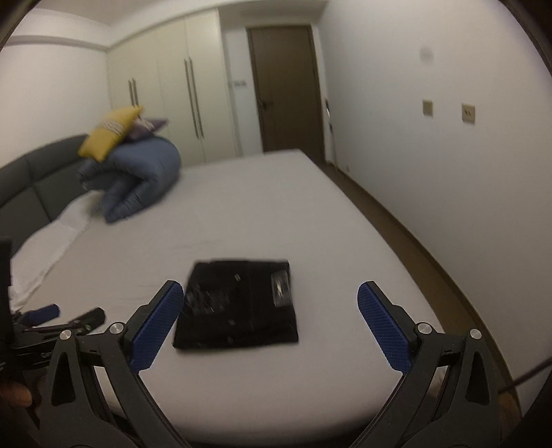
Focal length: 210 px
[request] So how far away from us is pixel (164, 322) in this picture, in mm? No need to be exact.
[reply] 83 mm.
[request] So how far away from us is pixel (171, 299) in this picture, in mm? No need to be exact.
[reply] 93 mm.
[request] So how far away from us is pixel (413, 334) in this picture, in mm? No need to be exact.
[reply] 64 mm.
